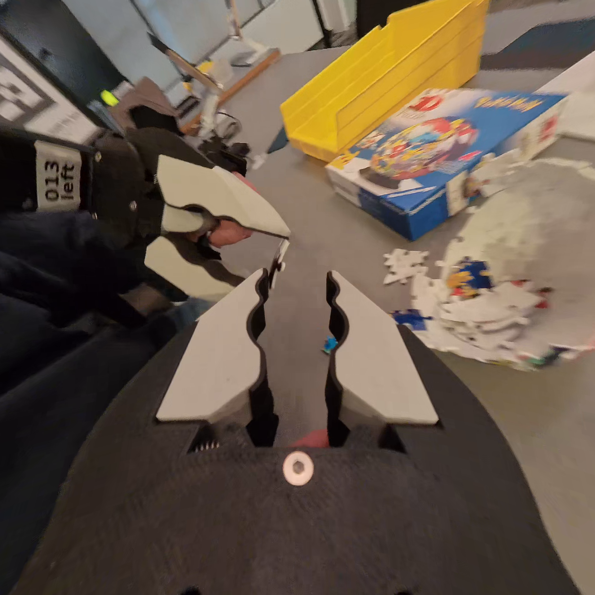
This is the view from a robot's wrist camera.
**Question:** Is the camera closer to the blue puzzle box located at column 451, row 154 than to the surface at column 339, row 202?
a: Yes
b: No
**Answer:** a

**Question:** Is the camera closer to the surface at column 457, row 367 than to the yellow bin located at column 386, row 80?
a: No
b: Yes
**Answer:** b

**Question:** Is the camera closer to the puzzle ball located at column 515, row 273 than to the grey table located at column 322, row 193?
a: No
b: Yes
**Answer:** b

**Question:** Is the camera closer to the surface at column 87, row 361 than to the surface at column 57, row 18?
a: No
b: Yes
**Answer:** b

